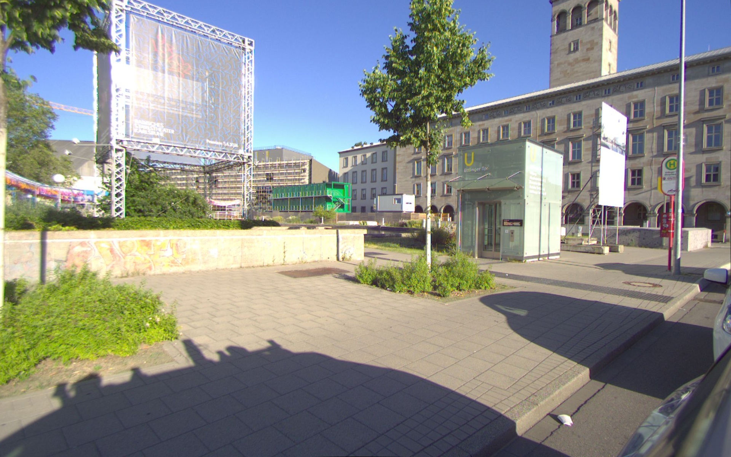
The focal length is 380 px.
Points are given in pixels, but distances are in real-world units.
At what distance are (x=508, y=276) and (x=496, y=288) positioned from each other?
1741 millimetres

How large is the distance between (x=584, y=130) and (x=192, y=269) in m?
57.5

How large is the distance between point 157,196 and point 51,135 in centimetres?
6861

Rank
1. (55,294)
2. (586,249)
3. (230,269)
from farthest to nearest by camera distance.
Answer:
(586,249) → (230,269) → (55,294)

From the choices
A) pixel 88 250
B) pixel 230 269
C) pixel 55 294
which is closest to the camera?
pixel 55 294

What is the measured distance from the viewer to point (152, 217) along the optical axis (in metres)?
16.0

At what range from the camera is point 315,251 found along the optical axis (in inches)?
430

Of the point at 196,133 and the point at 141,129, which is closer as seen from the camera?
the point at 141,129

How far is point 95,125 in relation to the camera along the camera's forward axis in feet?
55.2

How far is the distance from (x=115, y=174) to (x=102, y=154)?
3075mm

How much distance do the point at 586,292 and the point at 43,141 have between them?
7974 cm

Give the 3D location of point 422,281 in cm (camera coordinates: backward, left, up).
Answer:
(-726, -118, -106)

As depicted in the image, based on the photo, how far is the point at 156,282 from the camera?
712 centimetres

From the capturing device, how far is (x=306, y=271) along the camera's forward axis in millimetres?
9121

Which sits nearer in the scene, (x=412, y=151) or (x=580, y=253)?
(x=580, y=253)

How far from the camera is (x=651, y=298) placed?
7193 millimetres

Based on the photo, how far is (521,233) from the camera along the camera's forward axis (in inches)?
526

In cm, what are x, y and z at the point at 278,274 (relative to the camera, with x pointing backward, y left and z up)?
(-845, 184, -109)

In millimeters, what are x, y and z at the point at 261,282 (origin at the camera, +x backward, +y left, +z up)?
(-7521, 1979, -1113)

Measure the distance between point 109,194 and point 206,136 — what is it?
14.0ft

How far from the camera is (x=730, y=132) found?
4143cm

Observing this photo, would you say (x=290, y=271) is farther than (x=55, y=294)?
Yes

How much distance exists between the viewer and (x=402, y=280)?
730cm
